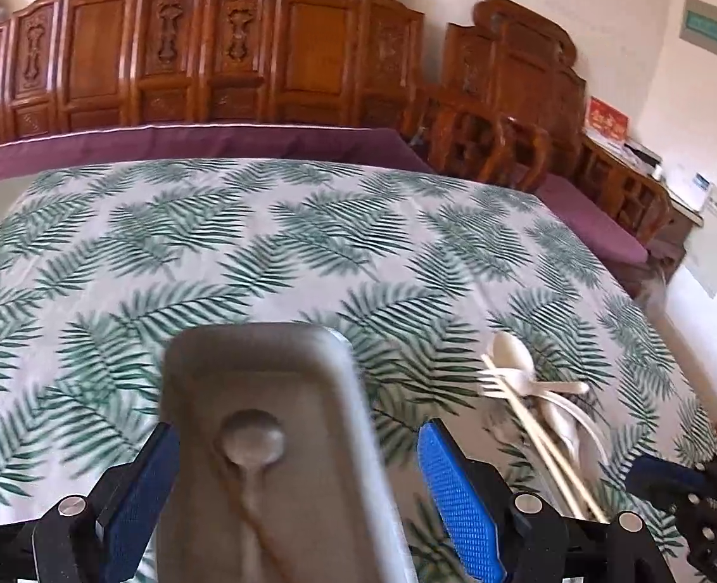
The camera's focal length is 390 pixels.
Operator: If I'm looking through this camera, how far away is the surface at (631, 282)?
Robot: The surface at (631, 282) sits about 1126 mm away.
Operator: the surface at (57, 273) further than 700 mm from cam
Robot: no
Operator: the surface at (92, 539) or the surface at (342, 94) nearer to camera
Robot: The surface at (92, 539) is nearer.
